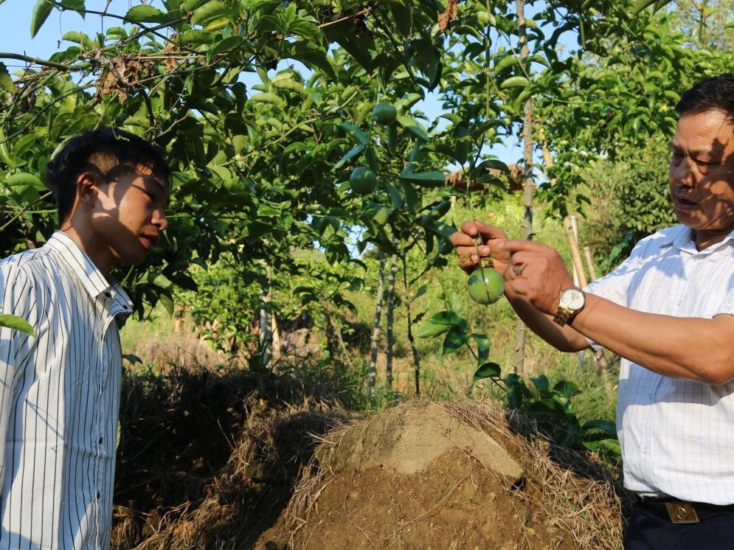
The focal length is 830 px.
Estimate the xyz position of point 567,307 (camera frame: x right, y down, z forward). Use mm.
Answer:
(411, 67, 1686)

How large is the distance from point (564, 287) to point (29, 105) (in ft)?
4.44

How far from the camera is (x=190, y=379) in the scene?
4531mm

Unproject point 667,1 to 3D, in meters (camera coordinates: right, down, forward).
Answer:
(0.69, -0.63, 1.87)

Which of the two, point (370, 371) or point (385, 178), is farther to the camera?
point (370, 371)

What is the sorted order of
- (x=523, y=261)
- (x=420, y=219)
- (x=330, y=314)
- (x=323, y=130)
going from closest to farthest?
1. (x=523, y=261)
2. (x=420, y=219)
3. (x=323, y=130)
4. (x=330, y=314)

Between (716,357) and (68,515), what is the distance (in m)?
1.33

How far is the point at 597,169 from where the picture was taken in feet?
33.4

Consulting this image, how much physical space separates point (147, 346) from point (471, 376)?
12.6ft

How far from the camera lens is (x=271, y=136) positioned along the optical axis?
392cm

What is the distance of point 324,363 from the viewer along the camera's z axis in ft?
18.1

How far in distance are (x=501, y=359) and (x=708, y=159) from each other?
5667mm

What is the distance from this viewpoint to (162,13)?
1855mm

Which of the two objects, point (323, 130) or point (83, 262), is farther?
point (323, 130)

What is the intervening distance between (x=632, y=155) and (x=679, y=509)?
25.8 feet

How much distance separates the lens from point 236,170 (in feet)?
10.8

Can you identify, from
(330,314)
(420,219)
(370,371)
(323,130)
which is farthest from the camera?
(330,314)

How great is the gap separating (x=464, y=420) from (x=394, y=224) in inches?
36.5

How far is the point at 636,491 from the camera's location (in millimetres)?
1967

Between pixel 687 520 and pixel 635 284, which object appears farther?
pixel 635 284

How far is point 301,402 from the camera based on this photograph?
4.58 meters

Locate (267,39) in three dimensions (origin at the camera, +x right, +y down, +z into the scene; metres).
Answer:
(-0.23, -0.54, 1.92)

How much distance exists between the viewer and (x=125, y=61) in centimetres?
186
